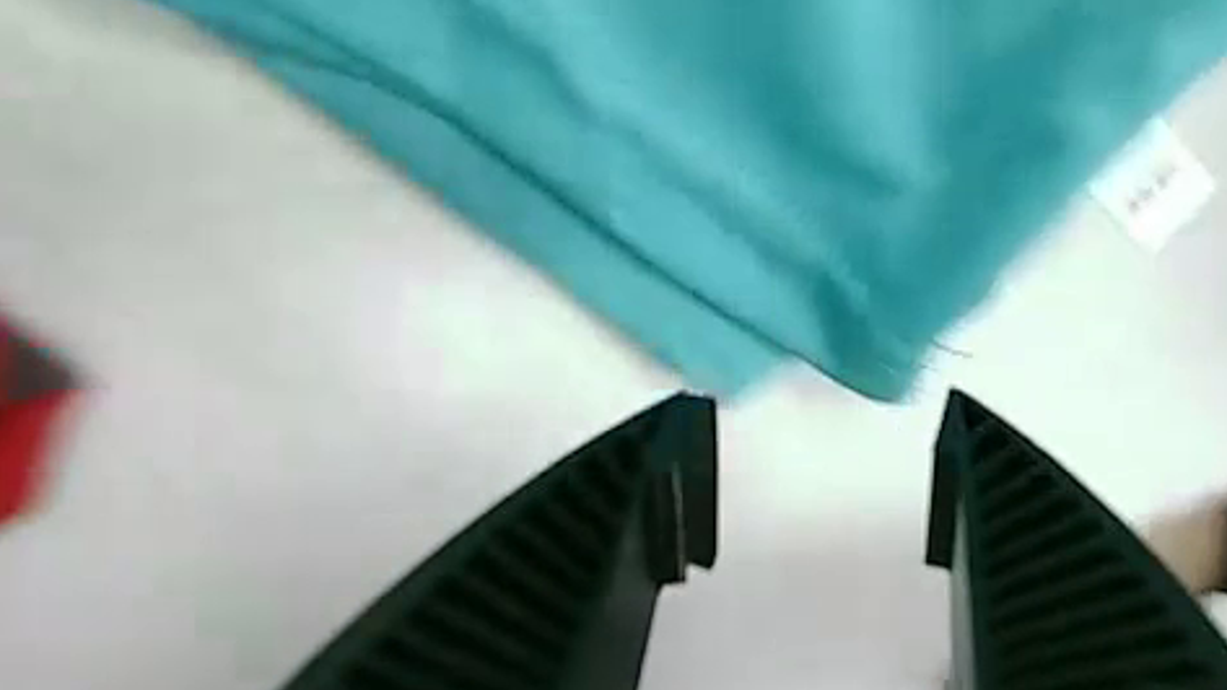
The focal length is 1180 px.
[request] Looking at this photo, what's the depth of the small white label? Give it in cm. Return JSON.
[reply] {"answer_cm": 19.0}
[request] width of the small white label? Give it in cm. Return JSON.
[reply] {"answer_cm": 1.5}
